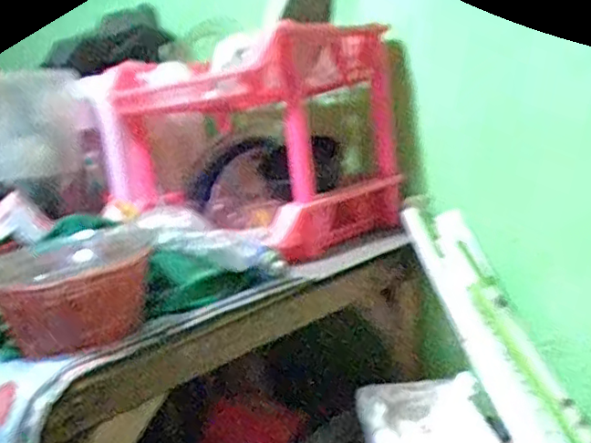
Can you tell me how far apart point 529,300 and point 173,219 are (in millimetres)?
569

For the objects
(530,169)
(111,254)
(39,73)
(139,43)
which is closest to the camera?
(111,254)

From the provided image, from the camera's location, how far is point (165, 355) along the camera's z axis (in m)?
0.718

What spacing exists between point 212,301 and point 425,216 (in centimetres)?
39.7

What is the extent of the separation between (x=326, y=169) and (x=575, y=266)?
1.357 ft

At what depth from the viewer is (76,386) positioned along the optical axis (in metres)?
0.643

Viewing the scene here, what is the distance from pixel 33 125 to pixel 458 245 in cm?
79.9

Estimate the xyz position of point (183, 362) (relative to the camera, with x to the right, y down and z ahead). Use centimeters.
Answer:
(-13.7, 17.3, 75.1)

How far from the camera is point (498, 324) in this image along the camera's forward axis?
93.4cm

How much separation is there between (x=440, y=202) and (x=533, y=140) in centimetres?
17.8

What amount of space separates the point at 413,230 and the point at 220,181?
1.158 feet

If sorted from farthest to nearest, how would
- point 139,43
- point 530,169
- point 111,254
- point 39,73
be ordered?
point 139,43
point 39,73
point 530,169
point 111,254

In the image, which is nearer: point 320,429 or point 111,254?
point 111,254

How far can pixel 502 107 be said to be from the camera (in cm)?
91.9

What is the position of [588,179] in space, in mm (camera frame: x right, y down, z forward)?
(436, -63, 912)

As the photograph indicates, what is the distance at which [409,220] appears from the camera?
0.998m

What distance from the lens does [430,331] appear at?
1159 millimetres

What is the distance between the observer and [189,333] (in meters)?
0.752

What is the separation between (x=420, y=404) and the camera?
1.062 m

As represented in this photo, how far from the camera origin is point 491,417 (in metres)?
0.980

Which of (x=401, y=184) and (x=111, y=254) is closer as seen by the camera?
(x=111, y=254)

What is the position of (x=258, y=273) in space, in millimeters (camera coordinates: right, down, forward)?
(-50, 71, 835)

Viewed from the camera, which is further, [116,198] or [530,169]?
[116,198]
